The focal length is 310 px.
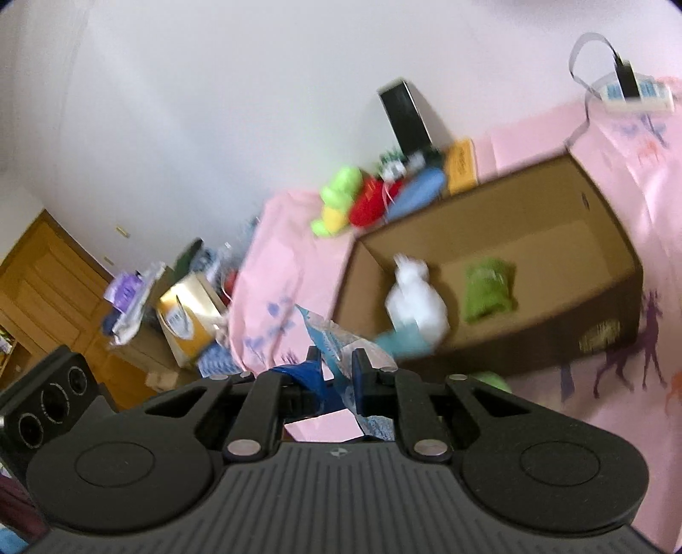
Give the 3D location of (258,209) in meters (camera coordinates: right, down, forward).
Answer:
(-0.281, -0.237, 1.067)

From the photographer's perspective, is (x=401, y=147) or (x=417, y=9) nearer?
(x=417, y=9)

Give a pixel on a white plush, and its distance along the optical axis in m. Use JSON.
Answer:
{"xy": [416, 298], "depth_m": 0.394}

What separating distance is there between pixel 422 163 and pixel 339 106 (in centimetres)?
24.6

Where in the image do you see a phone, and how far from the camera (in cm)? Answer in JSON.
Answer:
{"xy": [405, 115], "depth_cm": 62.2}

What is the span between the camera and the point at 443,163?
65.8 centimetres

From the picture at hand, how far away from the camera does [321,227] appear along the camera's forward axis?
786 mm

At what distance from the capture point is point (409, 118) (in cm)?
61.9

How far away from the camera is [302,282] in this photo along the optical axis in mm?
735

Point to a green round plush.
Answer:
(490, 379)

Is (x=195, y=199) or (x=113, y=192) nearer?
(x=195, y=199)

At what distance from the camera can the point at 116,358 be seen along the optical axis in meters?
1.980

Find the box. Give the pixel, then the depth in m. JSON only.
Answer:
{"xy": [533, 354], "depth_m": 0.239}

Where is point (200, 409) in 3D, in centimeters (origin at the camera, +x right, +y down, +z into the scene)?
(-3.5, 3.3, 6.9)

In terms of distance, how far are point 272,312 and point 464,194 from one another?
0.531 meters

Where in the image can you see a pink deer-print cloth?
(618, 141)

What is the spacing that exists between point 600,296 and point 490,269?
18.5 cm

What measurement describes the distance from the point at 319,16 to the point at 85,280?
97.58 inches

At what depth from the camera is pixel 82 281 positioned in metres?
1.896

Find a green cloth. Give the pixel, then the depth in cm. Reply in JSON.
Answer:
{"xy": [488, 290], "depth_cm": 34.6}

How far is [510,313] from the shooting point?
34.3 cm

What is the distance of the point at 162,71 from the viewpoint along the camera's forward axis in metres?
0.710

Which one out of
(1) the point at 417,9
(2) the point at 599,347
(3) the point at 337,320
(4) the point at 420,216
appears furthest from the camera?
(1) the point at 417,9
